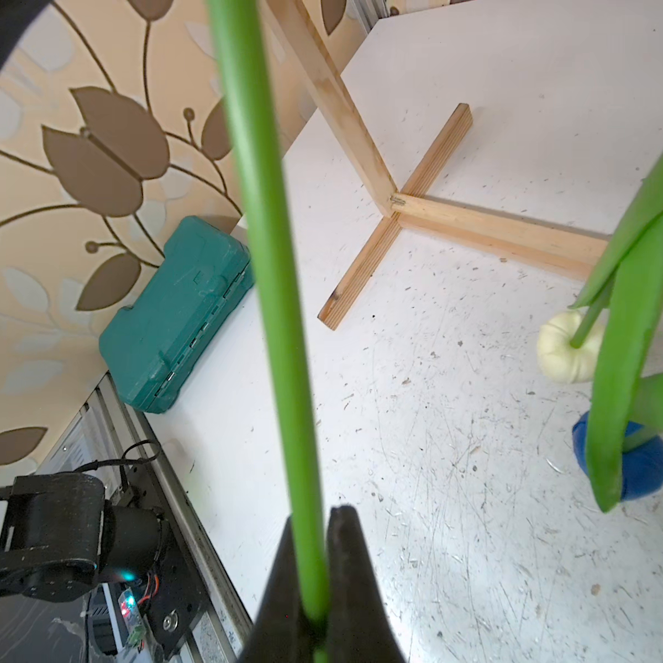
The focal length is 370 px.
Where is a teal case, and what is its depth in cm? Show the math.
Position in the image: (157, 335)
Opposite edges: (119, 395), (227, 234)
Span in pixels = sqrt((227 - 119)^2 + (395 - 234)^2) = 194 px
Physical span: about 24.0 cm
Depth = focal length * physical span / span in pixels = 370 * 24.0 / 194 = 45.8 cm
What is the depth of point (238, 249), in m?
0.478
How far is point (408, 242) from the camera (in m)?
0.391
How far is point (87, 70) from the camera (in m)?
0.454
